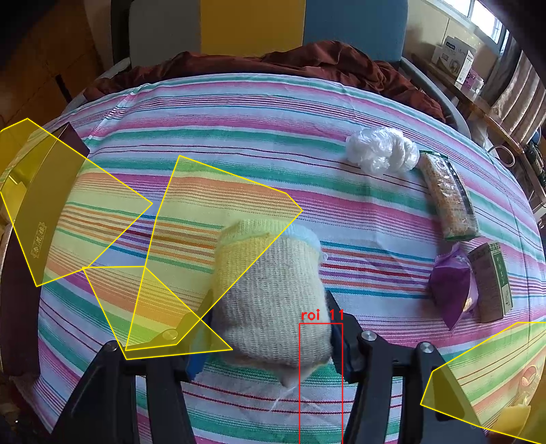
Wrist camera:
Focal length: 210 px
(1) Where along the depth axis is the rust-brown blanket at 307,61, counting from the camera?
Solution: approximately 30.1 cm
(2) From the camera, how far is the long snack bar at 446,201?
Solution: approximately 13.4 cm
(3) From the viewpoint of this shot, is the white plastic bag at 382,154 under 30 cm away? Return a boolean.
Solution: true
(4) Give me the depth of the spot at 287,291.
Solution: approximately 8.9 cm
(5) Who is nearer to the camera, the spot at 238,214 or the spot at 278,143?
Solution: the spot at 238,214
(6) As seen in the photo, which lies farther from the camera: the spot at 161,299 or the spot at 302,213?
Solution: the spot at 302,213
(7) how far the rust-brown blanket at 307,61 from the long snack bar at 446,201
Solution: approximately 36.8 cm
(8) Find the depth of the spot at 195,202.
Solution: approximately 14.7 cm
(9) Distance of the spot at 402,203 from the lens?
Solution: approximately 15.2 cm
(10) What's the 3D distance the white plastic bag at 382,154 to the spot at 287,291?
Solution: approximately 13.2 cm
